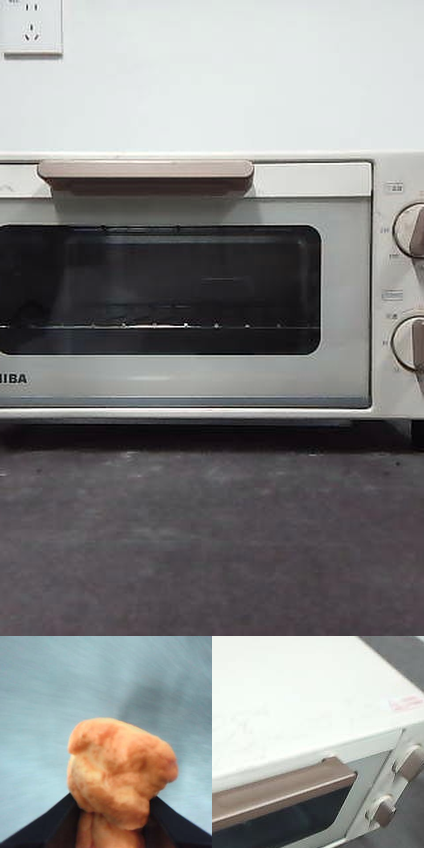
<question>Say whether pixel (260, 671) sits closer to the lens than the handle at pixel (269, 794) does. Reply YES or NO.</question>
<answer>NO</answer>
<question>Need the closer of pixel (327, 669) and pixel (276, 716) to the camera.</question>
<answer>Pixel (276, 716)</answer>
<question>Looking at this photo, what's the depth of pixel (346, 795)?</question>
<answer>442 mm</answer>
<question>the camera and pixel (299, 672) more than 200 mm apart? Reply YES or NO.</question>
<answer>YES</answer>
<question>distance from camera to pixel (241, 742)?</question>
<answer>321 mm</answer>
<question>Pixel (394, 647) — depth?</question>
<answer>1079 mm</answer>
